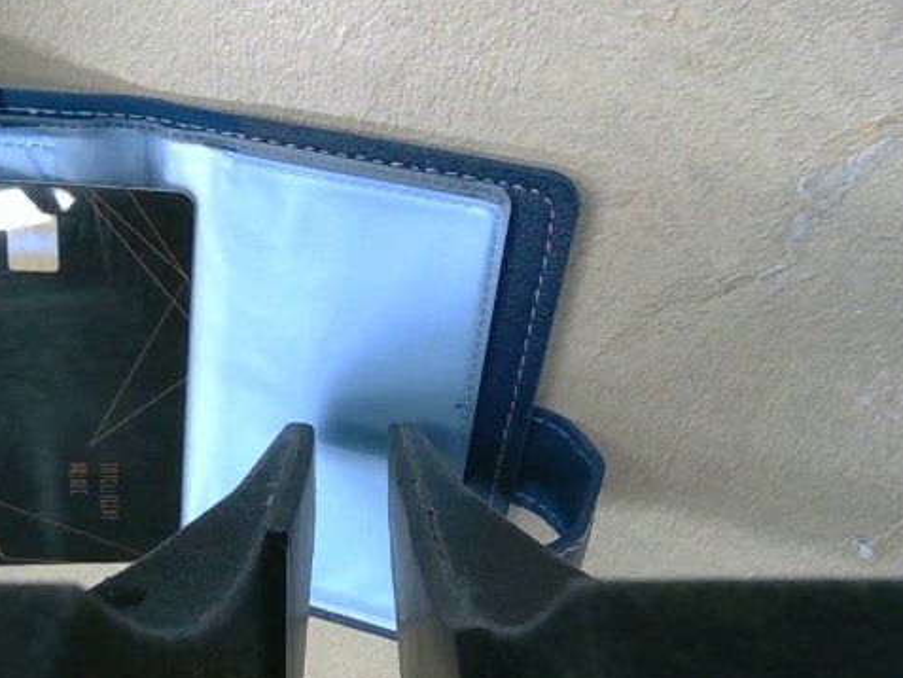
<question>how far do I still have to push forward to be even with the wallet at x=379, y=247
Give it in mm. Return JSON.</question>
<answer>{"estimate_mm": 19}</answer>
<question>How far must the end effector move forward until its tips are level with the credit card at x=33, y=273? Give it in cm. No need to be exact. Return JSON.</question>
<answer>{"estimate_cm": 2}</answer>
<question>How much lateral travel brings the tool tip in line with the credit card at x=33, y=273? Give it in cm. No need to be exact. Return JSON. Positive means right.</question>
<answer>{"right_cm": -6}</answer>
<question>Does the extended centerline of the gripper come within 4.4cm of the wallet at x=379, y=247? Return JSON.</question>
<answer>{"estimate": true}</answer>
